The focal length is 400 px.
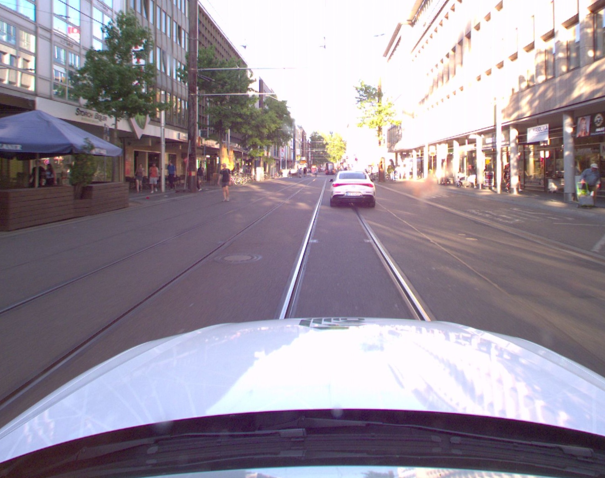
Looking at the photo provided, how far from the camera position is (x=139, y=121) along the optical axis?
69.5 feet

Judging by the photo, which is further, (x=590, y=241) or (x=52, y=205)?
(x=52, y=205)

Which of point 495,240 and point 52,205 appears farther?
point 52,205

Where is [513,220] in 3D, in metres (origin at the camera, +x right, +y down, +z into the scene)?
(6.44, -0.57, 11.86)

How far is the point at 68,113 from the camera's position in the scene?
15899 mm

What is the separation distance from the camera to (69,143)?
1192 centimetres

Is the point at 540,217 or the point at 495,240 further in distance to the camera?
the point at 540,217

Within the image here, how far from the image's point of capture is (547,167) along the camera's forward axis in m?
23.2

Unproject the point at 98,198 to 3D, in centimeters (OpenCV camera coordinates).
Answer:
(-693, -147, 1413)

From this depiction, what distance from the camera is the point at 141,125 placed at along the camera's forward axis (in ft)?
70.4

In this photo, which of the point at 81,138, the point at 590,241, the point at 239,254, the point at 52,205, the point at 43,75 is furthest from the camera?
the point at 43,75

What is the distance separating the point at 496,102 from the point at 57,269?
23.0m

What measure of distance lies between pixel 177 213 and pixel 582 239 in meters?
11.9

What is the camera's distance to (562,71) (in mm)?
15336

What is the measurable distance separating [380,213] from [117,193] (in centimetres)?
956

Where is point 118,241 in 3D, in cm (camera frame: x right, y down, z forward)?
(-392, -1, 901)

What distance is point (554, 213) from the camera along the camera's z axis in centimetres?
1315

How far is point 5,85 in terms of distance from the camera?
52.9 feet

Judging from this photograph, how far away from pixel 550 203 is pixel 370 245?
11.1 meters

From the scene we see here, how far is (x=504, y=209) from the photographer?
1469 cm

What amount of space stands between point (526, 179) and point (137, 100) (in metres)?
24.2

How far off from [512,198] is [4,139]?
18.9 metres

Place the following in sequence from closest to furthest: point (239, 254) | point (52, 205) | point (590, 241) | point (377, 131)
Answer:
point (239, 254)
point (590, 241)
point (52, 205)
point (377, 131)
